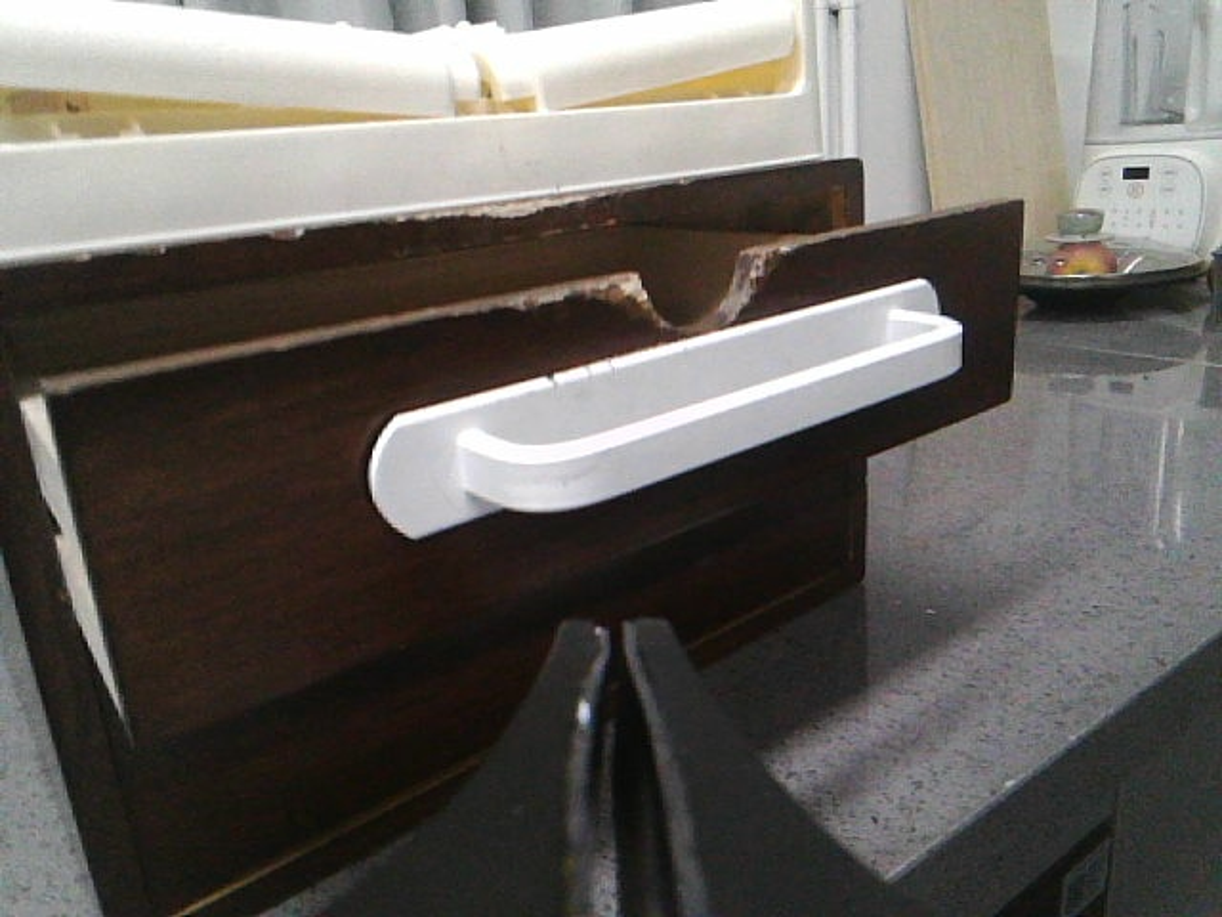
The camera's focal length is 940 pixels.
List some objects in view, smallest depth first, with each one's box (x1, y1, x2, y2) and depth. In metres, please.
dark wooden drawer box: [0, 162, 1022, 915]; 0.207 m
white paper roll: [0, 0, 479, 117]; 0.241 m
white paper roll: [474, 0, 800, 109]; 0.330 m
black plate: [1020, 239, 1209, 302]; 1.113 m
red apple: [1048, 241, 1117, 275]; 1.133 m
white blender: [1075, 0, 1222, 258]; 1.281 m

